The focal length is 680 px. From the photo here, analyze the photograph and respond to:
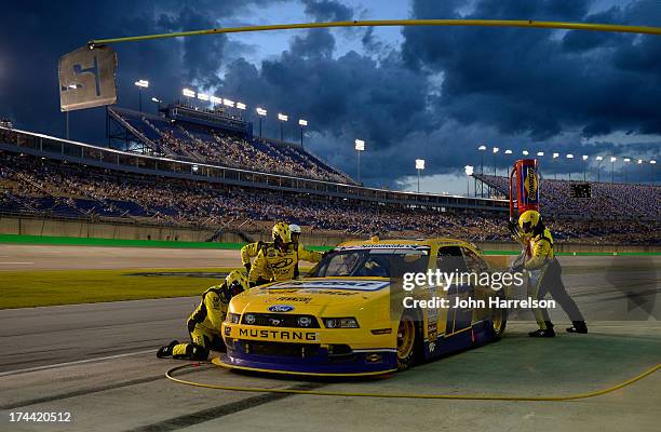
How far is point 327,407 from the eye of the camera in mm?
5113

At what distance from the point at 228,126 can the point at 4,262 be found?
52.5 m

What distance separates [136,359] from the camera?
7488mm

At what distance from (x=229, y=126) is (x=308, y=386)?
2841 inches

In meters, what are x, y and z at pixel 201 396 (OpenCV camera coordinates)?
(-1.04, 1.46, 5.49)

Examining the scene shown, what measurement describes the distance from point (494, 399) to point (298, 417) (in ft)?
5.36

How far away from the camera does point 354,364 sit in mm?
6047

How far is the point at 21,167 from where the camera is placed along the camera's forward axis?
44.3 m

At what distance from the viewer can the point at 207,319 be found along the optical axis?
7391 mm

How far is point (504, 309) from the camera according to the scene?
9289 millimetres

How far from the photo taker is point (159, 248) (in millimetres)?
37125

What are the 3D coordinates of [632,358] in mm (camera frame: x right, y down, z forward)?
(3354, 1578, 7562)

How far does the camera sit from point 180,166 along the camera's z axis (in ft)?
191

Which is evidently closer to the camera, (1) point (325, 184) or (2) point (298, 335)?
(2) point (298, 335)

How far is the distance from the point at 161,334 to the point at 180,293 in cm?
797

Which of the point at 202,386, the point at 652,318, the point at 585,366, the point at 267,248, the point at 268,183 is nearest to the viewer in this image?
the point at 202,386

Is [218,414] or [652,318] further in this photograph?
[652,318]

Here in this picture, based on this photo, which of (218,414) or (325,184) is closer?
(218,414)

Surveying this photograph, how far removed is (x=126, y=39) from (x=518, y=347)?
8668 mm

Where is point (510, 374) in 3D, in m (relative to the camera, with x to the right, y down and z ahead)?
(1.72, 1.52, 6.52)

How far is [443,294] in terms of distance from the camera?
24.1 ft

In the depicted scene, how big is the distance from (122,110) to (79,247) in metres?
37.0

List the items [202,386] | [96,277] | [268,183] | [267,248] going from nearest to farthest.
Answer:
[202,386], [267,248], [96,277], [268,183]
